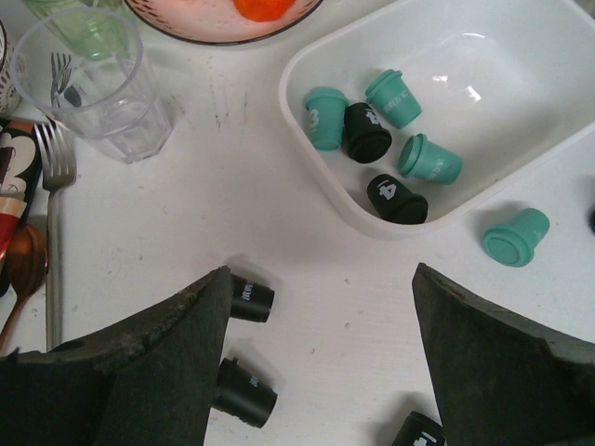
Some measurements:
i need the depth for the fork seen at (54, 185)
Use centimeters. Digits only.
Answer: 29.9
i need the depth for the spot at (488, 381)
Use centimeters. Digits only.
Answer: 8.4
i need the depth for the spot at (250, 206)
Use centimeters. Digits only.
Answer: 29.6
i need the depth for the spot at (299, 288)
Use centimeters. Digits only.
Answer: 27.7
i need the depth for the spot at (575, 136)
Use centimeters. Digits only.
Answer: 24.3
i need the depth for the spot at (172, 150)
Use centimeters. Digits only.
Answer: 31.2
